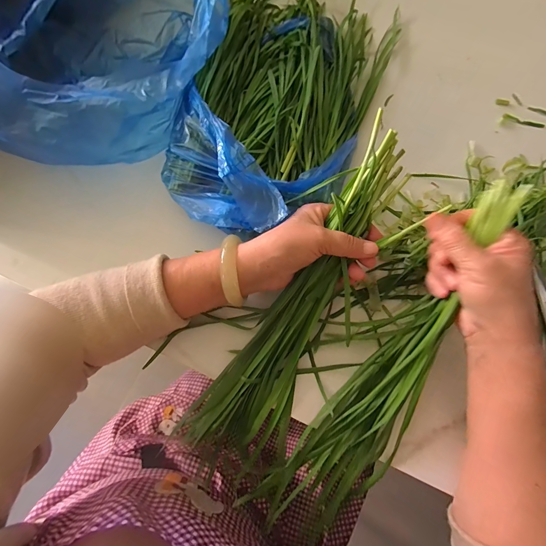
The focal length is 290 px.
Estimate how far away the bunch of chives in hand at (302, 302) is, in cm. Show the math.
Opposite edges: (396, 133), (197, 444)
Physical size ≈ 36.8 cm
Size in pixels = √((396 − 197)² + (444 − 133)²) = 369 px
Depth = focal length × physical size ÷ size in pixels = 290 × 36.8 ÷ 369 = 28.9 cm
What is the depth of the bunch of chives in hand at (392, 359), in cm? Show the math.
Opposite edges: (523, 185), (281, 509)
Physical size ≈ 38.6 cm
Size in pixels = √((523 − 281)² + (509 − 185)²) = 404 px
Depth = focal length × physical size ÷ size in pixels = 290 × 38.6 ÷ 404 = 27.7 cm
